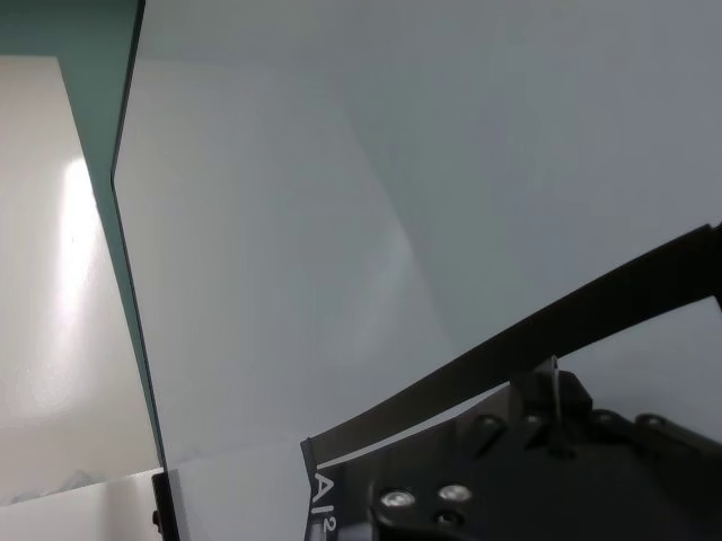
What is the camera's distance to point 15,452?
112.4cm

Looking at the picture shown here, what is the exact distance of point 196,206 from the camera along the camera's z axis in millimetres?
559

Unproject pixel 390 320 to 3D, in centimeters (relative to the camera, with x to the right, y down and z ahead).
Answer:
(0.9, 1.8, 29.9)

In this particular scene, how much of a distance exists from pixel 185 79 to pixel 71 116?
1223 millimetres

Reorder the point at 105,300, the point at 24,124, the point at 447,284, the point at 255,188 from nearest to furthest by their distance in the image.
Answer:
1. the point at 447,284
2. the point at 255,188
3. the point at 105,300
4. the point at 24,124

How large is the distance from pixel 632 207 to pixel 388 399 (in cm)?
15.9

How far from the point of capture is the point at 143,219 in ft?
2.51

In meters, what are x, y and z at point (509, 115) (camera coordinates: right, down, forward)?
(0.044, -0.052, 0.218)

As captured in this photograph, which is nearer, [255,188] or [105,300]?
[255,188]

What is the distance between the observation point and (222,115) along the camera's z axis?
0.47 m

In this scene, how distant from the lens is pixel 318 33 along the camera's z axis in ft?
1.08

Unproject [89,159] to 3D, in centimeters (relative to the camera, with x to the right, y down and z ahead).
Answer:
(-67.6, -29.0, 165.4)

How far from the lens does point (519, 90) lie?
213 millimetres

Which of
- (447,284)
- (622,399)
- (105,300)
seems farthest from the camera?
(105,300)

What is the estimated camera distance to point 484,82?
22.6cm

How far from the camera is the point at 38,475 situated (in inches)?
44.01

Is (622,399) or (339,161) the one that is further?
(339,161)

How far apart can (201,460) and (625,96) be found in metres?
0.56

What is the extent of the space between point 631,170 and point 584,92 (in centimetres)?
2.7

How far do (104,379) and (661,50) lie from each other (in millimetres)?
1242

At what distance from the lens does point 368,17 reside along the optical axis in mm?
287

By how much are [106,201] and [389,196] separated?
55.19 inches
